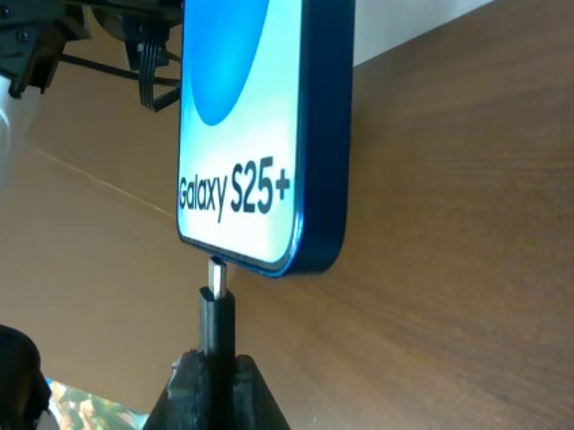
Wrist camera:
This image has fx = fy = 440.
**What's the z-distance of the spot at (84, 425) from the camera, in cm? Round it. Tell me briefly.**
206 centimeters, roughly.

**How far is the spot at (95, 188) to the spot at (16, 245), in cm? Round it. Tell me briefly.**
Around 18 centimeters.

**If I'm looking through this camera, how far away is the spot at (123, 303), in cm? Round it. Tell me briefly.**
About 84 centimeters.

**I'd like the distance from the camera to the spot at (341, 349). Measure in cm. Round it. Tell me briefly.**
About 52 centimeters from the camera.

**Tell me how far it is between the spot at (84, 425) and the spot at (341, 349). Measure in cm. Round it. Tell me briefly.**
Around 208 centimeters.

